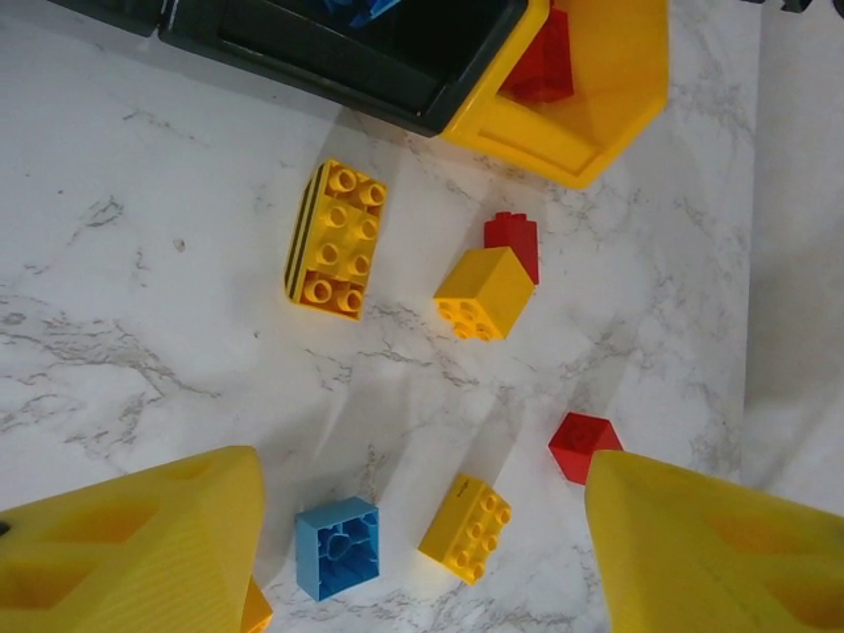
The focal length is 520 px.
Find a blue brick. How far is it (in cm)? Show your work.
Location: (335, 533)
Edges: (297, 550), (377, 548)
Span in pixels = √((377 − 297)² + (550 − 548)²) = 80 px
True span ≈ 3.6 cm
Distance from the camera = focal length × true span / span in pixels = 520 × 3.6 / 80 = 23.4 cm
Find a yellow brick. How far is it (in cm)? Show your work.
Location: (488, 289)
Edges: (455, 334), (515, 256)
Span in pixels = √((515 − 455)² + (334 − 256)²) = 98 px
True span ≈ 5.3 cm
Distance from the camera = focal length × true span / span in pixels = 520 × 5.3 / 98 = 28.1 cm
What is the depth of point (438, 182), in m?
0.279
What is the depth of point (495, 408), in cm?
31.2
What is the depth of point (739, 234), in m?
0.567
